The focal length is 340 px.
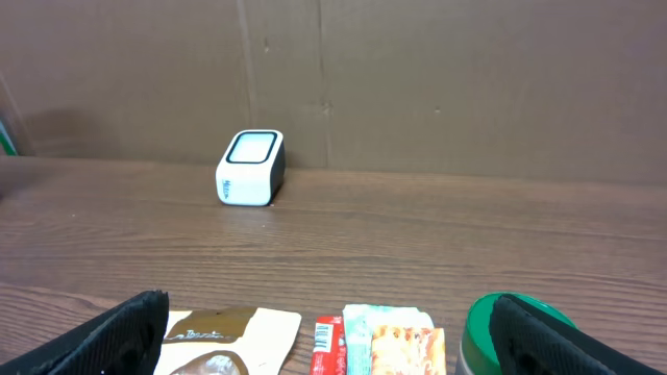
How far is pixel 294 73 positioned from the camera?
1.945 ft

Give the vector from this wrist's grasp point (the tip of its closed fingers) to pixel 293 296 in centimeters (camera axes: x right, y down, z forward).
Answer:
(-3.8, 8.0, 25.7)

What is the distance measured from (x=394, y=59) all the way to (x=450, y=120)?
13.7 centimetres

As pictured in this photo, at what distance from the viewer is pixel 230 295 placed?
35.8 centimetres

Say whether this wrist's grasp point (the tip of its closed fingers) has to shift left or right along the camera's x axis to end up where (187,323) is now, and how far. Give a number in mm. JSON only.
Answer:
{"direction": "left", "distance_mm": 132}

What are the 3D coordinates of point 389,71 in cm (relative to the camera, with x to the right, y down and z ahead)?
(9.6, -18.9, 55.4)

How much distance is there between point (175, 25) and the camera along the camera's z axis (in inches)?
23.93

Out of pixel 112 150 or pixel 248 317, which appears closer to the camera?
pixel 248 317

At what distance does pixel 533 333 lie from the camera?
7.5 cm

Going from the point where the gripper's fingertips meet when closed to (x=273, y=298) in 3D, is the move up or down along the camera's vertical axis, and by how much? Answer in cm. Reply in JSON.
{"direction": "down", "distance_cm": 8.2}

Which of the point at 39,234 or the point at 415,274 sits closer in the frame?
the point at 415,274

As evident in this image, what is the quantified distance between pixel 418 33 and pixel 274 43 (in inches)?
9.43

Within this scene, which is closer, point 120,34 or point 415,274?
point 415,274

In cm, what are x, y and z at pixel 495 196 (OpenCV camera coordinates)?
(25.6, 1.6, 52.1)

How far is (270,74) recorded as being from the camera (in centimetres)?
60.4

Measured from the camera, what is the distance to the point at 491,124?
1.806 ft

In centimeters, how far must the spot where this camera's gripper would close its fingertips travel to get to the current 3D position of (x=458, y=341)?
24.9

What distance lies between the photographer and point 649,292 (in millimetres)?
331

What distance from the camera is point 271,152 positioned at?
53.9cm

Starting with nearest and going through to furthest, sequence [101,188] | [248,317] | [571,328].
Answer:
[571,328] → [248,317] → [101,188]

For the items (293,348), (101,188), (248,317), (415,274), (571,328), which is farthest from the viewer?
(101,188)

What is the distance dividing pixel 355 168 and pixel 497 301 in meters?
0.554

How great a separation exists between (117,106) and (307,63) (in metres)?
0.441

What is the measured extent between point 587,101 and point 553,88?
5.3 centimetres

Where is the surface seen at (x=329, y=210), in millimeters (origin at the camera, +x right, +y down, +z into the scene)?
(-1, 37, 508)

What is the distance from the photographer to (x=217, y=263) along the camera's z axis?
0.409 m

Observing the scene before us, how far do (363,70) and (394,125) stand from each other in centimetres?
10.8
